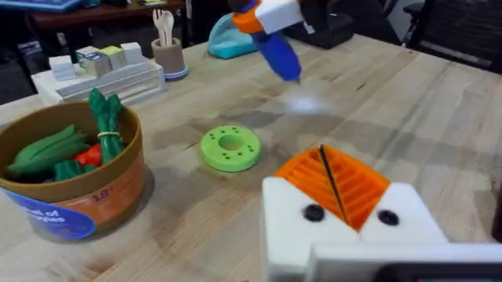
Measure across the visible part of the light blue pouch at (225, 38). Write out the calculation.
Actual span ~ 9.0 cm
Edges: (214, 25), (239, 55)
Span in the image = sqrt((239 - 214)**2 + (55 - 25)**2) = 39 px
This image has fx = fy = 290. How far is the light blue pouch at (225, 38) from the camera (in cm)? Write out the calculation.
Distance = focal length * actual span / span in the image = 290 * 9.0 / 39 = 66.9 cm
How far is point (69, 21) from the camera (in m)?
1.212
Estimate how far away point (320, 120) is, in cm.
51.5
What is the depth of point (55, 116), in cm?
33.0
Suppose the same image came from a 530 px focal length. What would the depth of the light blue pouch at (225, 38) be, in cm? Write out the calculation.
Distance = focal length * actual span / span in the image = 530 * 9.0 / 39 = 122.3 cm
